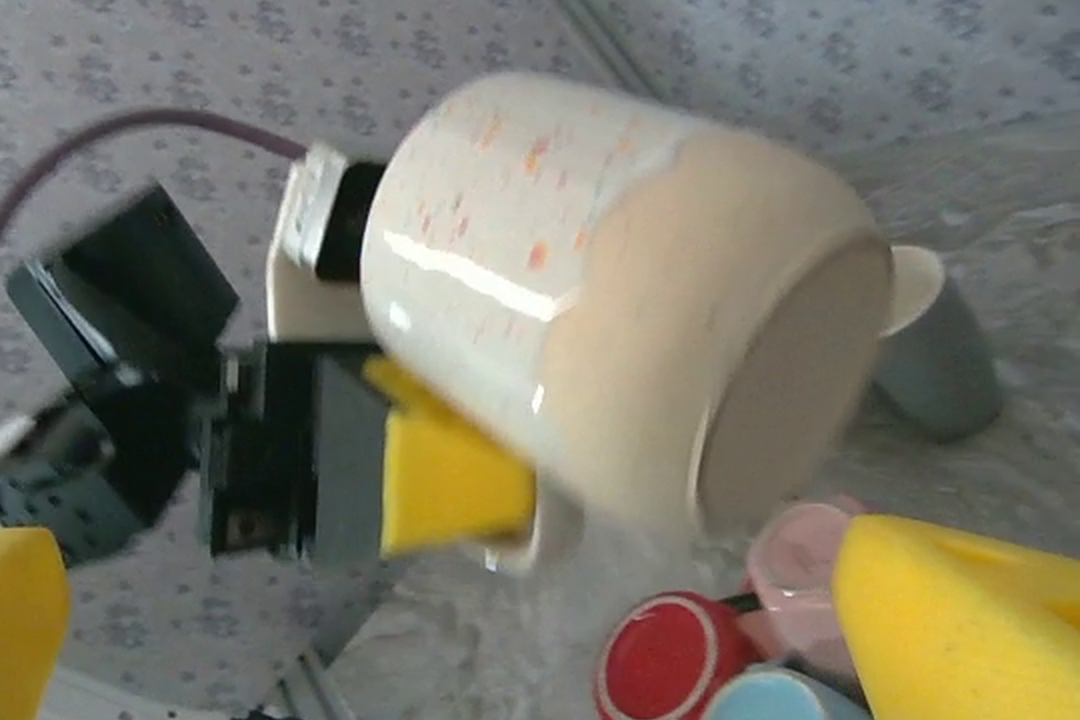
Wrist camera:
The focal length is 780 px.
depth check: moving the light blue mug at (771, 705) to the speckled white mug at (637, 289), does it go closer to the camera or farther from it?
a: farther
b: closer
b

Does the speckled white mug at (637, 289) need to move down or up in the image so that it reaches the light blue mug at (771, 705)?
a: up
b: down
b

Is the speckled white mug at (637, 289) less wide than 10 centimetres?
a: Yes
b: No
a

